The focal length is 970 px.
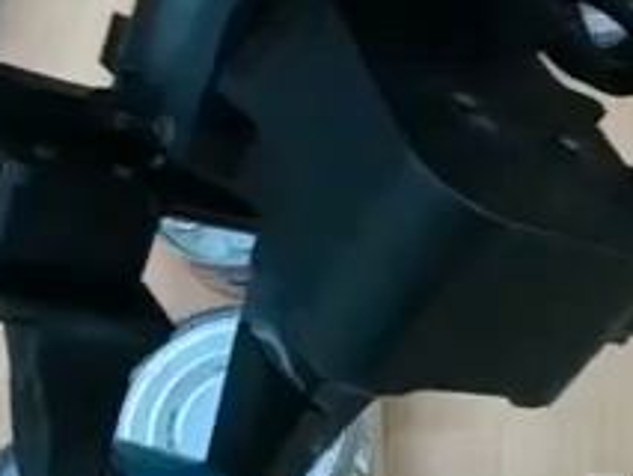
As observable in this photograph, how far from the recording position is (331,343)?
0.433 feet

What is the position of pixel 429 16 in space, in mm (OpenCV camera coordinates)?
(17, -33, 149)

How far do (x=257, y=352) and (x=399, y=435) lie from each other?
0.602ft

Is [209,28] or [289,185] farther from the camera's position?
[209,28]

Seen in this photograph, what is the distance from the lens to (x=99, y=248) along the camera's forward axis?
0.552 ft

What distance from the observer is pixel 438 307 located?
12.5 cm

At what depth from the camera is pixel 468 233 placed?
0.12 m

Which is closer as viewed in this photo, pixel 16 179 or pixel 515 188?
pixel 515 188

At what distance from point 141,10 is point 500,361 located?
8.5cm

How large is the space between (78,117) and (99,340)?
37 mm

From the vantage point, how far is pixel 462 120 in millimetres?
132

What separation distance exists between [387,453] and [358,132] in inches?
10.70

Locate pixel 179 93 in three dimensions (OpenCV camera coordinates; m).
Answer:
(-0.020, -0.022, 0.166)

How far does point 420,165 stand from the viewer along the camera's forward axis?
0.12 m

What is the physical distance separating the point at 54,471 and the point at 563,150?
0.364 ft

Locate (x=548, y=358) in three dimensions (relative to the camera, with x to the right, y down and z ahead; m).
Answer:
(0.033, 0.017, 0.136)

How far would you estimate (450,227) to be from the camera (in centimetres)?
12.0

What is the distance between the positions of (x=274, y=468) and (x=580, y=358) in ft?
0.30

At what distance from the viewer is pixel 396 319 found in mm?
127

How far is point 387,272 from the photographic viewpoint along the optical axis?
4.93 inches
